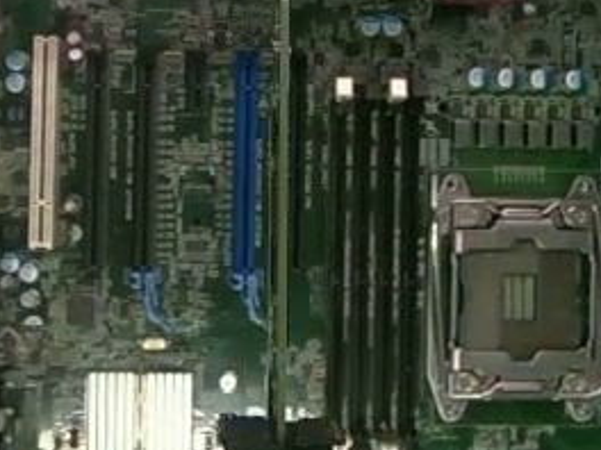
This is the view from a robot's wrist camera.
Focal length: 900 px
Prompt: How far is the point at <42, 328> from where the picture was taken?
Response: ~0.373 m

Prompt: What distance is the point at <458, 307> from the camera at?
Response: ~0.387 m

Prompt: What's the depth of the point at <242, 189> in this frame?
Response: ~0.368 m

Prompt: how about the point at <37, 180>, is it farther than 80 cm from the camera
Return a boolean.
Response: false

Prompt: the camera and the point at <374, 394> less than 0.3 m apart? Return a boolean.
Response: false

